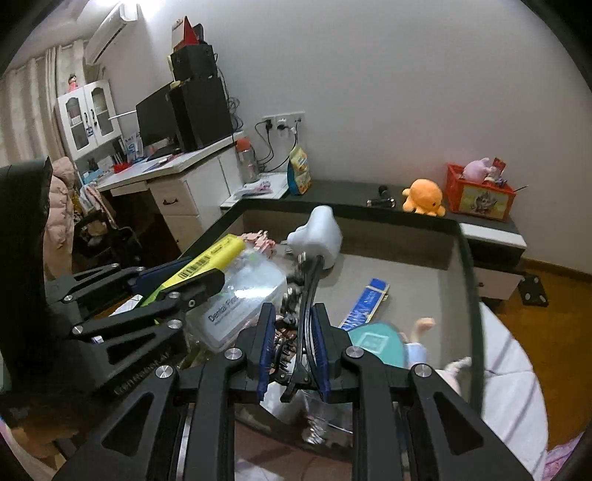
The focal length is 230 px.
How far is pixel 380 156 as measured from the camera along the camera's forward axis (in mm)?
996

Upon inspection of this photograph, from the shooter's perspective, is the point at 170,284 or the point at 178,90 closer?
the point at 170,284

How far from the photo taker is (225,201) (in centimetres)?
109.8

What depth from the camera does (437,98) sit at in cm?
68.6

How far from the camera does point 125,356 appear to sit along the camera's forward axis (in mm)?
76

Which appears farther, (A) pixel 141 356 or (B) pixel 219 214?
(B) pixel 219 214

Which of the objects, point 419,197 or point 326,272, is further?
point 419,197

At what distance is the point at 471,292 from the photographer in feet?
0.45

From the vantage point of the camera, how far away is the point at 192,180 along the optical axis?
0.90 metres

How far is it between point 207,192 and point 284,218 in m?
0.85

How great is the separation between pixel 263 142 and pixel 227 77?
0.47 metres

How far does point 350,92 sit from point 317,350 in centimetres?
112.3

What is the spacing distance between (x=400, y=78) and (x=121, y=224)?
2.01 meters

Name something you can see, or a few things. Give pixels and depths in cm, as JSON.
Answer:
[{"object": "dark-rimmed tray", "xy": [468, 278], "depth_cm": 15.0}, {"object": "black jeweled hair clip", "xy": [302, 318], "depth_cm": 11.2}]

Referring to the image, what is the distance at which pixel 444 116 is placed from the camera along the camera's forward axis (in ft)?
2.38

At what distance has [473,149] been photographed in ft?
2.44

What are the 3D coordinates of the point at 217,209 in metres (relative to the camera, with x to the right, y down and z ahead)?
(-0.369, -0.219, 1.078)

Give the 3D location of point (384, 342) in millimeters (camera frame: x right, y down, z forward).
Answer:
(51, 48, 110)
